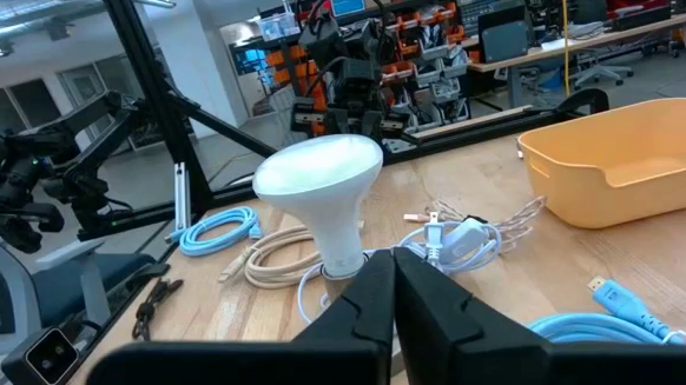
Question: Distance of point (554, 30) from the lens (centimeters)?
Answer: about 240.0 centimeters

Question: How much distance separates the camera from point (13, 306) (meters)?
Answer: about 1.151 meters

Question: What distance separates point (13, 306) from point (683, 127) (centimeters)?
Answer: about 161.4 centimeters

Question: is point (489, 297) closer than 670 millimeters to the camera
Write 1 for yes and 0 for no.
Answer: 1

